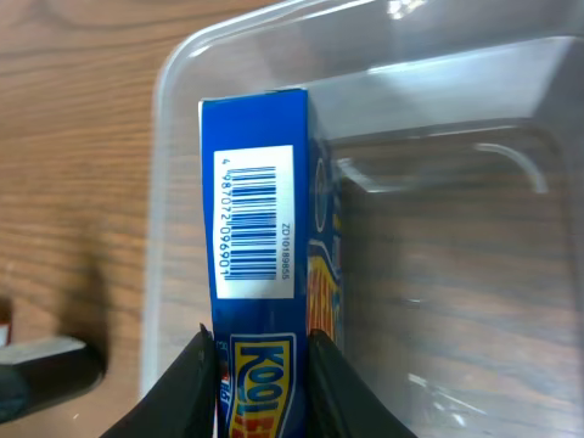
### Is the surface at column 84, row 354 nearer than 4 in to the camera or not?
no

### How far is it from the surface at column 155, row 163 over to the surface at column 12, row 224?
Roughly 6 in in a straight line.

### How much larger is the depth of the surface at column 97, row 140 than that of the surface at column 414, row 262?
3 in.

